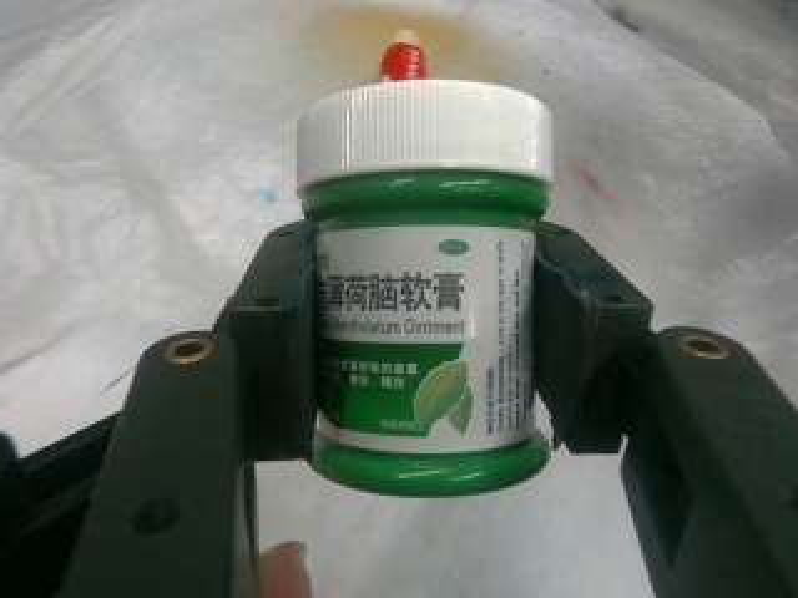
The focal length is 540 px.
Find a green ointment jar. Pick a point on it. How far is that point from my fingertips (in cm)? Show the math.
Where the fingertips would meet: at (413, 276), depth ≈ 10.8 cm
Green ointment jar: at (437, 123), depth ≈ 7.3 cm
Forward = object depth − fingertip depth = 7.3 − 10.8 = -3.5 cm
Right of the fingertips ≈ 0.2 cm
Down from the fingertips ≈ -1.9 cm
Distance = √(forward² + right² + down²) = √((-3.5)² + 0.2² + (-1.9)²) = 4.0 cm
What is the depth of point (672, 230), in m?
0.243
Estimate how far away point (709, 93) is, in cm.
30.7
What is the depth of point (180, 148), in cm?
22.9
